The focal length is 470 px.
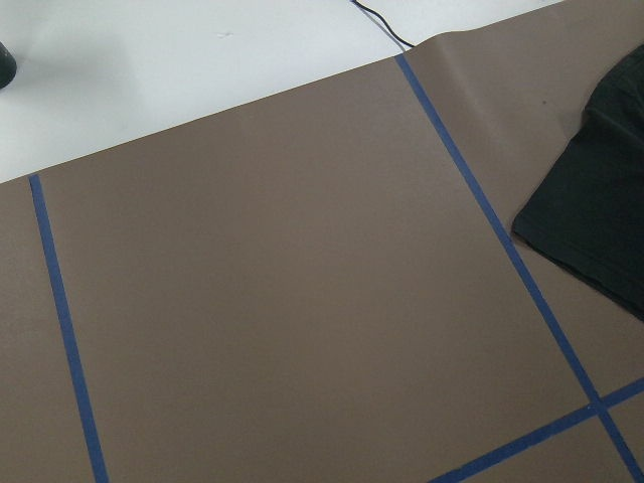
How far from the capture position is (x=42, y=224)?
446 mm

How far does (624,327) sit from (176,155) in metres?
0.456

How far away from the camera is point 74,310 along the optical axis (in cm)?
41.9

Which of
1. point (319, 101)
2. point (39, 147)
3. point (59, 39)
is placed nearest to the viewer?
point (319, 101)

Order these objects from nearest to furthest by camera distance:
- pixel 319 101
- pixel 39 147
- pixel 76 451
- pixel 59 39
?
pixel 76 451 < pixel 319 101 < pixel 39 147 < pixel 59 39

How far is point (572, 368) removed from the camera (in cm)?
41.0

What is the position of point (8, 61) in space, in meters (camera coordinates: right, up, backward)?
(-0.416, 0.242, -0.616)

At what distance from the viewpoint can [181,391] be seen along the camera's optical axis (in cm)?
39.8

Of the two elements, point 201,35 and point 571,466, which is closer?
point 571,466

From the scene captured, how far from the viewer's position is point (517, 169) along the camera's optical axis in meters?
0.477

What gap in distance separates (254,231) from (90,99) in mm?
346

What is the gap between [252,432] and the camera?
38.8 centimetres

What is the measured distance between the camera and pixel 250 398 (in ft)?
1.301

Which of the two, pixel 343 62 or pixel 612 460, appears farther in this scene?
pixel 343 62

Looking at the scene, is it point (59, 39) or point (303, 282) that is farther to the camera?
point (59, 39)

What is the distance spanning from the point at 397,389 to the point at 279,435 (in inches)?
4.20

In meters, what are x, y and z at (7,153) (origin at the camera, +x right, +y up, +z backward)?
(-0.397, 0.114, -0.587)

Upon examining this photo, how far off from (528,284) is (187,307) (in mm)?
314

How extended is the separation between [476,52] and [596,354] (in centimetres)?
34.0

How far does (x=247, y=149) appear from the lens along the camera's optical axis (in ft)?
1.571

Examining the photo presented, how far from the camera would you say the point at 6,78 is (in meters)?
0.618

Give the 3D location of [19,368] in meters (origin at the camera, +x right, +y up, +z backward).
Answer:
(-0.261, -0.107, -0.401)

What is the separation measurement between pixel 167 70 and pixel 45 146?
18.4cm
